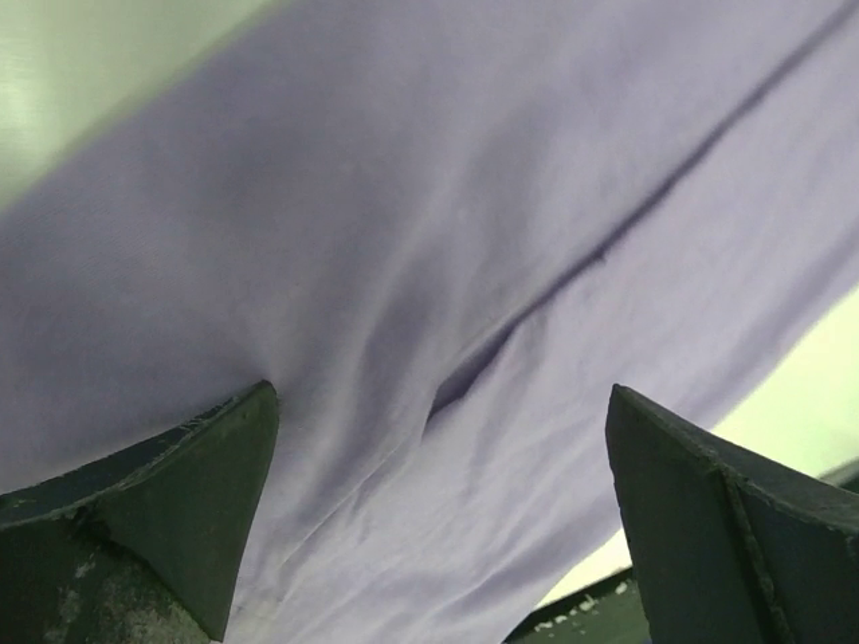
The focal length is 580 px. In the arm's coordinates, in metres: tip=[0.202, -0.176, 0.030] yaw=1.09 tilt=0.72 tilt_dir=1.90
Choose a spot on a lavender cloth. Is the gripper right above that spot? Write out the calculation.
Lavender cloth: at (466, 208)
Spot straight below the gripper: (393, 359)
Gap right in the picture ≈ 0.022 m
Gap up in the picture ≈ 0.042 m
Picture right, in the arm's axes = (cos(yaw), sin(yaw)) = (cos(1.09), sin(1.09)) = (0.462, 0.887)
Picture up, in the arm's axes = (-sin(yaw), cos(yaw)) = (-0.887, 0.462)
Move = gap right × picture right + gap up × picture up = 0.022 × (0.462, 0.887) + 0.042 × (-0.887, 0.462) = (-0.027, 0.039) m
Goal = tip + move = (0.202, -0.176) + (-0.027, 0.039) = (0.175, -0.137) m
Distance to move = √((-0.027)² + 0.039²) = 0.047 m
Lined up (within 0.02 m)? 0.047 ≥ 0.02, so no
